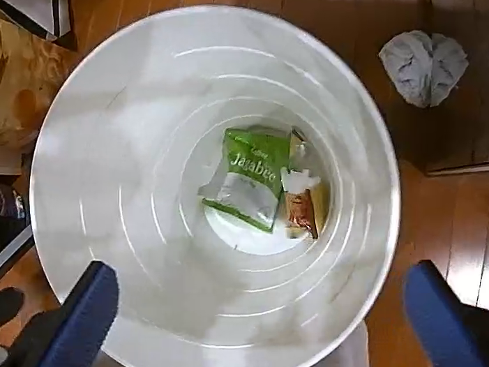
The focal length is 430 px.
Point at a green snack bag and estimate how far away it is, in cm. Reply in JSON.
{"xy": [247, 195], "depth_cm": 53.4}
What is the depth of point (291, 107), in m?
0.421
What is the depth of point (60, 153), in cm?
32.8
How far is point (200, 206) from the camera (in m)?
0.545
